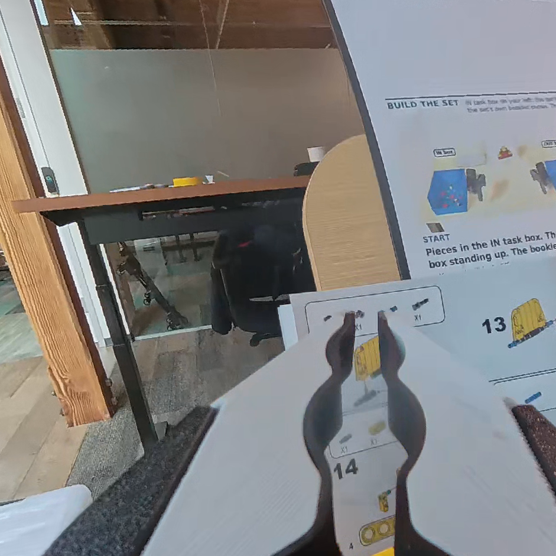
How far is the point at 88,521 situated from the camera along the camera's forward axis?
0.243 ft

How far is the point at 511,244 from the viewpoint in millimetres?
254

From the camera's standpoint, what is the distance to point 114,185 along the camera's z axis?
364.4cm

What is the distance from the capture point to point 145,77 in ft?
11.720

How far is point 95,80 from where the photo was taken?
354.0 centimetres

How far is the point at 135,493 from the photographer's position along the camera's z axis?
78mm

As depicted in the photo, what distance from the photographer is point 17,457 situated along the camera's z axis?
86.62 inches
